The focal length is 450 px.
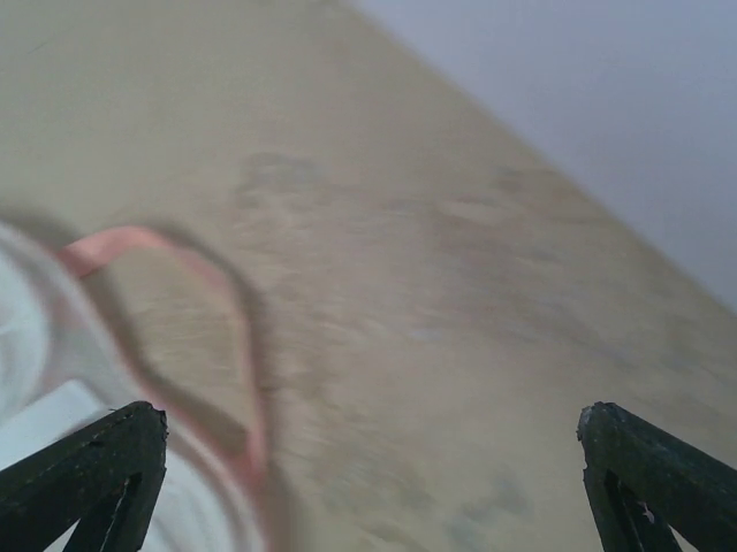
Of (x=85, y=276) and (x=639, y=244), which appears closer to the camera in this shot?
(x=85, y=276)

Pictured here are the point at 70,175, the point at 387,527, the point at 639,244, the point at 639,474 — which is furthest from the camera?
the point at 639,244

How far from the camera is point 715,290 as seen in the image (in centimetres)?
34.6

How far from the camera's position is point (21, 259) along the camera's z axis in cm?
27.4

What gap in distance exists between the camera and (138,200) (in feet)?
0.98

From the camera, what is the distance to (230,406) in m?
0.27

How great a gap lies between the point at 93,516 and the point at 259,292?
0.21 meters

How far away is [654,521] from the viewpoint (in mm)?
79

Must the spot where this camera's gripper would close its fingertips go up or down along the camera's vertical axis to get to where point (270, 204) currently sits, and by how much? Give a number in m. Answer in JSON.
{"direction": "up", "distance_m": 0.081}

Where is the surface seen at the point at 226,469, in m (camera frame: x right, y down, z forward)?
(-0.081, 0.111, 0.253)

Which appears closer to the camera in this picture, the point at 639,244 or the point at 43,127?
the point at 43,127

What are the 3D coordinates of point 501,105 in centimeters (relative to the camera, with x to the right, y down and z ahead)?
(11.0, -14.0, 37.3)

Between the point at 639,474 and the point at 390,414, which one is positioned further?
the point at 390,414

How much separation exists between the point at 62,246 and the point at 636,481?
31.8cm

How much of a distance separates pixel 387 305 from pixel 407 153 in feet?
0.40

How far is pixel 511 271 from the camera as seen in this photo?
0.32 m

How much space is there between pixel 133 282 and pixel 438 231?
0.20m

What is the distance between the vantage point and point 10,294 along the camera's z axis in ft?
0.87

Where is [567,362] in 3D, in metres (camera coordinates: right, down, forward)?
(0.136, 0.061, 0.307)

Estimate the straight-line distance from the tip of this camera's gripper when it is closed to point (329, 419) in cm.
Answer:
18.5

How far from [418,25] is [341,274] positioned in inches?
9.16

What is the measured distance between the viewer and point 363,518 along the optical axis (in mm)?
256

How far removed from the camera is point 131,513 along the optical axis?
83mm

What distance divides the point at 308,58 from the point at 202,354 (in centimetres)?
24.4

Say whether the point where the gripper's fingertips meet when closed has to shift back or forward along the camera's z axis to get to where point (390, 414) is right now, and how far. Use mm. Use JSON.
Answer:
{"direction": "forward", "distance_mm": 182}

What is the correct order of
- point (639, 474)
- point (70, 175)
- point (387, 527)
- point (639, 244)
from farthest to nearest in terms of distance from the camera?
point (639, 244) > point (70, 175) > point (387, 527) > point (639, 474)

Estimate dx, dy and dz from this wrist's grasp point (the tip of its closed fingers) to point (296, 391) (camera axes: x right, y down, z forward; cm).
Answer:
(-4.4, 3.8, 17.8)
